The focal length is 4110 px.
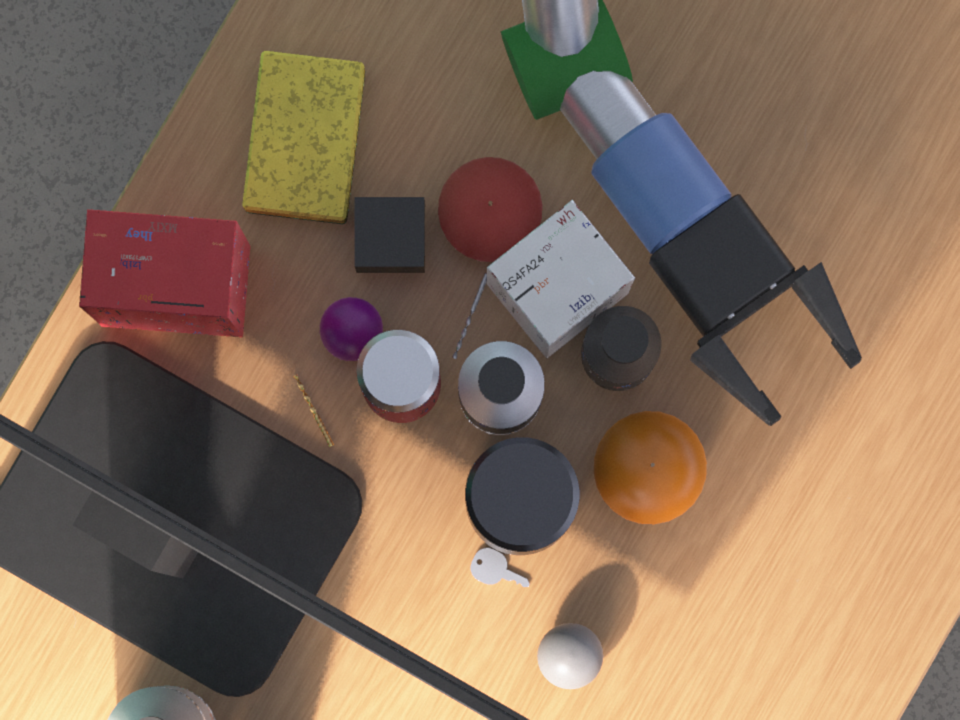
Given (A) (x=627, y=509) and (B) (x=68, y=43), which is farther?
(B) (x=68, y=43)

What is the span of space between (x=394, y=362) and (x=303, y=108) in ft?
0.708

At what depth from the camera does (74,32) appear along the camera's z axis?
3478 mm

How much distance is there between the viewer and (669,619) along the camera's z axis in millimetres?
2755

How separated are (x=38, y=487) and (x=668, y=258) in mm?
452

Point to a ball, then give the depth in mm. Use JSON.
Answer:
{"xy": [570, 656], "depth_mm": 2709}

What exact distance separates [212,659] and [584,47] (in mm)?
477

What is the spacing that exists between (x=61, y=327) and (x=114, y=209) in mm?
87

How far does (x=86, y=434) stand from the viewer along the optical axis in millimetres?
2753

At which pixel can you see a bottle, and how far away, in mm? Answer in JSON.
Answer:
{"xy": [620, 348], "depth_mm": 2635}

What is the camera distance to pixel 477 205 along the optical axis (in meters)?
2.710

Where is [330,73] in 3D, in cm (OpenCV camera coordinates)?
(-10.0, -19.2, 275.2)

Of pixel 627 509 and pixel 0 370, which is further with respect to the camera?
pixel 0 370

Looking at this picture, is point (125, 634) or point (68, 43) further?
point (68, 43)

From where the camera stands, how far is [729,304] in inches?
104.89

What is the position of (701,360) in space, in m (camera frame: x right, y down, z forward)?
(0.144, 0.000, 2.663)

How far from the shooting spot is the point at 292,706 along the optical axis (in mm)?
2751

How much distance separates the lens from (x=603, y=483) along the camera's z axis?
2.709 metres

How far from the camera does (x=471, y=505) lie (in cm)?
265.1
